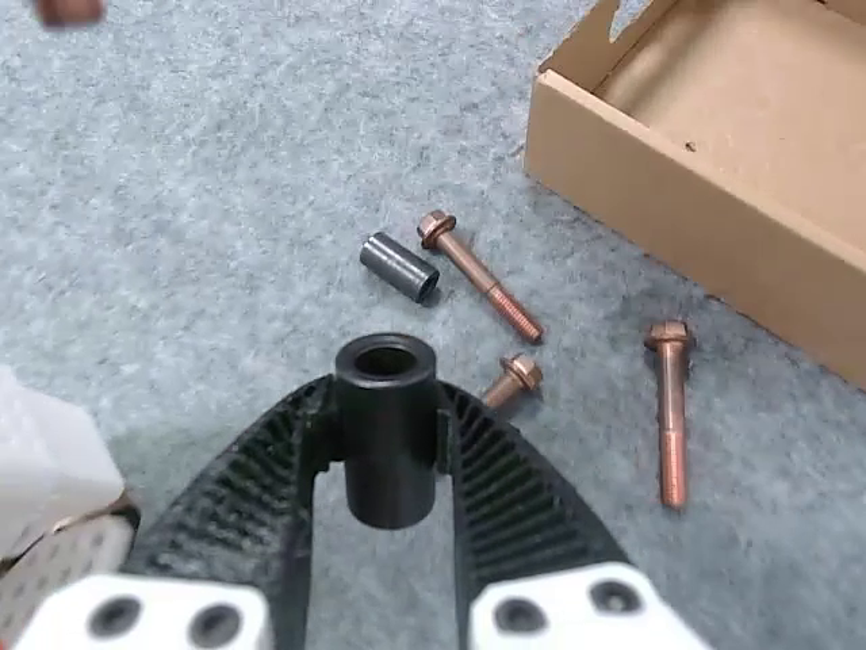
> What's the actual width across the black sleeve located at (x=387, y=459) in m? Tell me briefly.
Roughly 0.021 m.
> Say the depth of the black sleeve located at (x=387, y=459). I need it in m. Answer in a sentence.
The black sleeve located at (x=387, y=459) sits about 0.126 m away.
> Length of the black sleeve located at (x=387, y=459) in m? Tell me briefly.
About 0.043 m.
